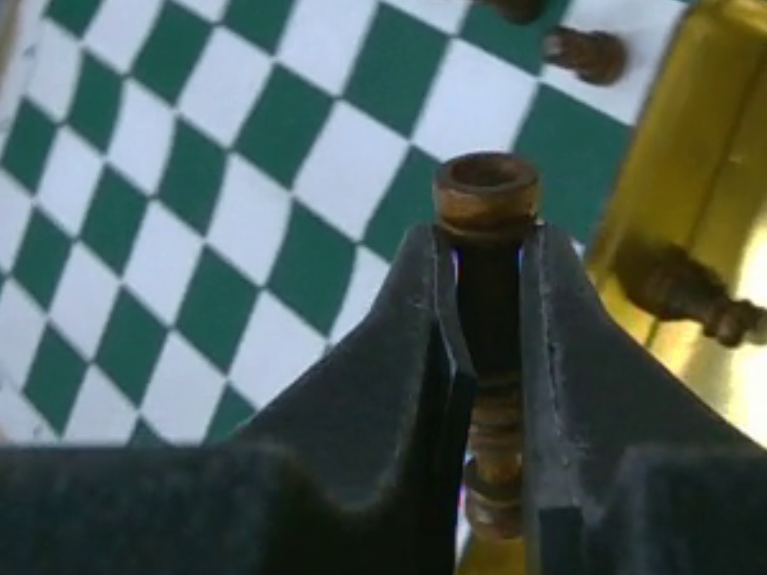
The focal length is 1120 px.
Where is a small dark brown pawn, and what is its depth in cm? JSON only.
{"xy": [676, 290], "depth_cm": 27.9}
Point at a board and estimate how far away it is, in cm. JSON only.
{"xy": [246, 90], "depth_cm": 40.9}
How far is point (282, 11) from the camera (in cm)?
40.3
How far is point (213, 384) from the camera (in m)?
0.401
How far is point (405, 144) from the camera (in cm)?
36.0
